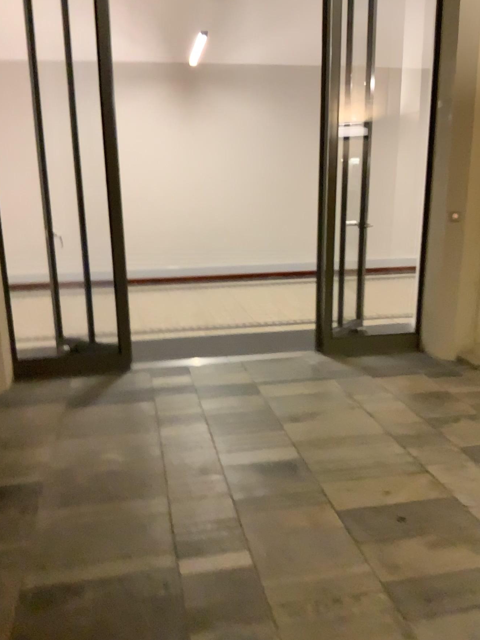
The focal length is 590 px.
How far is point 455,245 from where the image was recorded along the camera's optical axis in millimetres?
4657

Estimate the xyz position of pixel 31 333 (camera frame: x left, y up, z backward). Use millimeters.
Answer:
(1775, -111, -5007)

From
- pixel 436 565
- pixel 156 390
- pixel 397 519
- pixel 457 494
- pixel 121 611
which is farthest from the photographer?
pixel 156 390

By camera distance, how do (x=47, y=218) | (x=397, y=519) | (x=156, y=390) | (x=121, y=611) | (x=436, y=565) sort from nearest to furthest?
(x=121, y=611)
(x=436, y=565)
(x=397, y=519)
(x=47, y=218)
(x=156, y=390)

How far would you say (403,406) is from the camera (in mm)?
3916

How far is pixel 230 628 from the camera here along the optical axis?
79.3 inches

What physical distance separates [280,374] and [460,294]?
1.61m

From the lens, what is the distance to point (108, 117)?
4357mm

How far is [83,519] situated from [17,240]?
103 inches

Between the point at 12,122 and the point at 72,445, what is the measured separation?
2.62m

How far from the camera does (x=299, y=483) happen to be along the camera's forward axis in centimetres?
297

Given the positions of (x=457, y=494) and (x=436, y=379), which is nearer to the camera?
(x=457, y=494)

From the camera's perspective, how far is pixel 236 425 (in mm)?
3655

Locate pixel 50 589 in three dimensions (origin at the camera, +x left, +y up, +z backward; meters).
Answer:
(0.72, -1.03, -2.23)

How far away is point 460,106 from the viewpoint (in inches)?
175

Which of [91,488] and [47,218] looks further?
[47,218]

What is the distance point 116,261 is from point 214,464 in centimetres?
202

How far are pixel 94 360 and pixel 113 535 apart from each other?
2455 mm

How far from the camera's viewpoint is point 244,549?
246 cm

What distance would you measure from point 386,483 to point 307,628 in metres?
1.11

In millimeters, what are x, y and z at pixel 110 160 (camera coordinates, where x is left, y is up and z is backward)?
(962, 1183, -4375)

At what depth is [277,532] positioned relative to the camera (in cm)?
256

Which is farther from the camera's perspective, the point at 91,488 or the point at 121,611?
the point at 91,488
